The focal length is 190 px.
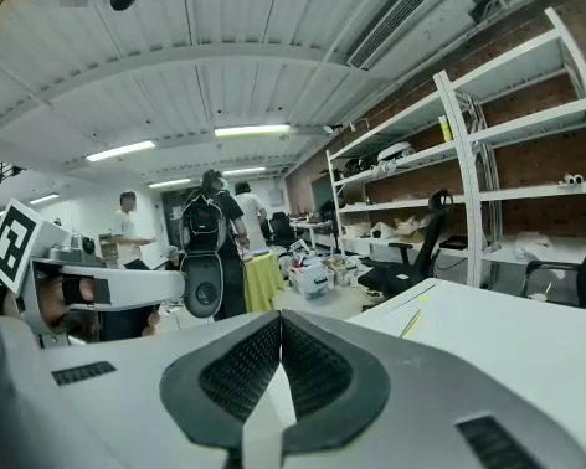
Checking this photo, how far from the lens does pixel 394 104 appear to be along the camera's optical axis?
2132mm

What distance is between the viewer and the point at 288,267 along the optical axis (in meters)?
3.02

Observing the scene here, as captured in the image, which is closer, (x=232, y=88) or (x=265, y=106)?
(x=232, y=88)

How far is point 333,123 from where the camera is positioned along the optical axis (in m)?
3.71

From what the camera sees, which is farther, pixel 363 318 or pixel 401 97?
pixel 401 97

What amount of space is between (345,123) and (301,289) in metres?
3.12

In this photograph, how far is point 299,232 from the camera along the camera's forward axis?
18.812 ft

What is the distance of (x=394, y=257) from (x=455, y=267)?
0.98m

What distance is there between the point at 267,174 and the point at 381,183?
3.63 metres

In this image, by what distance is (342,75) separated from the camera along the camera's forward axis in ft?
6.96

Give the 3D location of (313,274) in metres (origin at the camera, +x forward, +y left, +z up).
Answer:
(2.275, -0.251, -0.493)

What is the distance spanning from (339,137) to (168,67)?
323.0 centimetres

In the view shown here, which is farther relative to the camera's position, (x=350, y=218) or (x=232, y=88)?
(x=350, y=218)

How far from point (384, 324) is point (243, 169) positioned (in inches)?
208.48

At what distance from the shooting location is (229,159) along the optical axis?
193.33 inches

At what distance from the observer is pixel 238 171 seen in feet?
16.79

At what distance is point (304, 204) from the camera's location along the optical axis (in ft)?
18.71

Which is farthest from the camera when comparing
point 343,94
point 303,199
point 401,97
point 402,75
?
point 303,199

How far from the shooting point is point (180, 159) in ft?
13.44

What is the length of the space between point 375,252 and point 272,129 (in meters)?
2.73

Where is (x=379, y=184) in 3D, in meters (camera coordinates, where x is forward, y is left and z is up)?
(2.816, -1.392, 0.788)

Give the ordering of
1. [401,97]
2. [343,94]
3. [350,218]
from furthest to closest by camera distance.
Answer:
[350,218] > [343,94] > [401,97]

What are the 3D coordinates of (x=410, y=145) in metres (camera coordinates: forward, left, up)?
(1.807, -1.340, 0.976)
